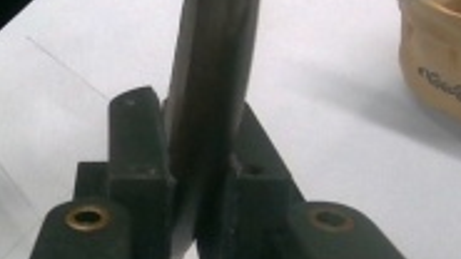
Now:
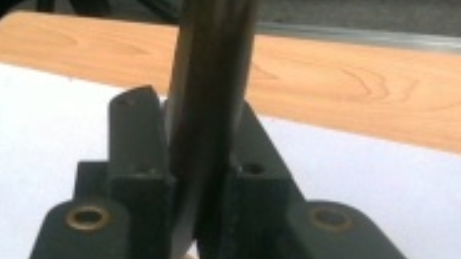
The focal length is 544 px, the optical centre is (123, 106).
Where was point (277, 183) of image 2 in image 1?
on the gripper
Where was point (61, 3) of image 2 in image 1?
out of view
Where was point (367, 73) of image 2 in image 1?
out of view
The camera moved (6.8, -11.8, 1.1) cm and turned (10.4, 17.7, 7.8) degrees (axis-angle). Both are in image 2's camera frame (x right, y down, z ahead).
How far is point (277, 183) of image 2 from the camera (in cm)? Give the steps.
Same point in image 1: it moves with the camera, so can't triangulate
Depth by eye ≈ 7.4 cm
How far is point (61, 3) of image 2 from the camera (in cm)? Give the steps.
Same point in image 1: out of view, so can't triangulate
Depth by eye ≈ 171.4 cm
